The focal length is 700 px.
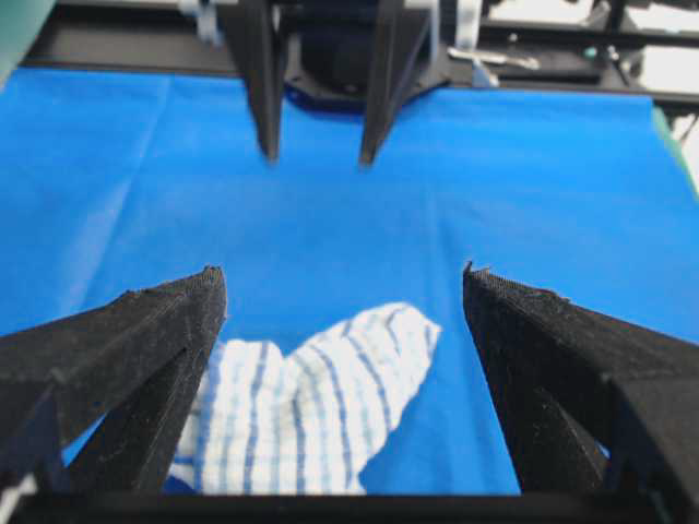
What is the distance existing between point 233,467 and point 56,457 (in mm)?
301

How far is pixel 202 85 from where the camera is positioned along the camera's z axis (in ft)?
2.481

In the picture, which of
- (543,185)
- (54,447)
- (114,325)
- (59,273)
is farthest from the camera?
(543,185)

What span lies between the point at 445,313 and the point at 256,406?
0.577 feet

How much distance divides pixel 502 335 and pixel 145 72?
2.359ft

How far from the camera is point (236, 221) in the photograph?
1.935 feet

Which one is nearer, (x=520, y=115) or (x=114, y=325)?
(x=114, y=325)

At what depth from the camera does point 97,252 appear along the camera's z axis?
0.551 m

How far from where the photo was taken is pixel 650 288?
1.811 feet

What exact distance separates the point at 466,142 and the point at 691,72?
385 mm

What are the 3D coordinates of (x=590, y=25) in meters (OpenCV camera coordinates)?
(0.342, -0.313, 0.935)

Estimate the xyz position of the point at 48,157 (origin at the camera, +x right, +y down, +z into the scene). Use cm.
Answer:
(-26.8, -9.3, 64.4)

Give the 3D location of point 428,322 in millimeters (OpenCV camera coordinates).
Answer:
(66, 47, 505)

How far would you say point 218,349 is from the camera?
443mm

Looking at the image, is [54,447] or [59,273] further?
[59,273]

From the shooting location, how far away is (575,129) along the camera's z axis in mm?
729

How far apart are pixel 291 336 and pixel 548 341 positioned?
0.395m

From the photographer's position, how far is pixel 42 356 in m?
0.101

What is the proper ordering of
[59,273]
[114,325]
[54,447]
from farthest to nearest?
[59,273]
[114,325]
[54,447]

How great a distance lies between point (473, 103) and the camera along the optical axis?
0.759 meters

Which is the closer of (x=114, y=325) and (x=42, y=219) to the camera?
(x=114, y=325)

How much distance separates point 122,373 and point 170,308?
0.023 m

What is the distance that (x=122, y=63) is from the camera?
79.5 cm
